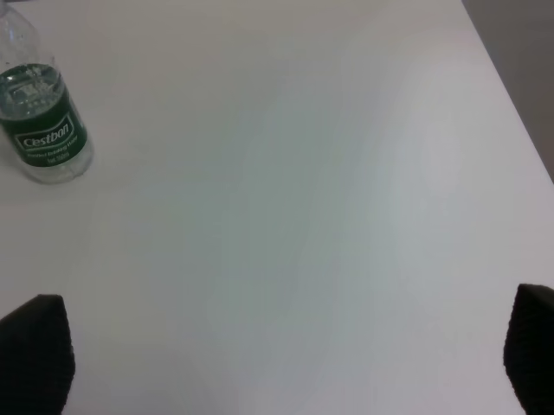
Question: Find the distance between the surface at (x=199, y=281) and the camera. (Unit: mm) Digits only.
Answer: 290

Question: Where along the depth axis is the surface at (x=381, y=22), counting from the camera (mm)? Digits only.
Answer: 448

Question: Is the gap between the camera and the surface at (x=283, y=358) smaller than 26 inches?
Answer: Yes

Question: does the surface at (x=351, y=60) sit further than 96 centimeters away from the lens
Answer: No

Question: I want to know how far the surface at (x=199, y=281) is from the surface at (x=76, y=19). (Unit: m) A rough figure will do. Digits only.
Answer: 0.27

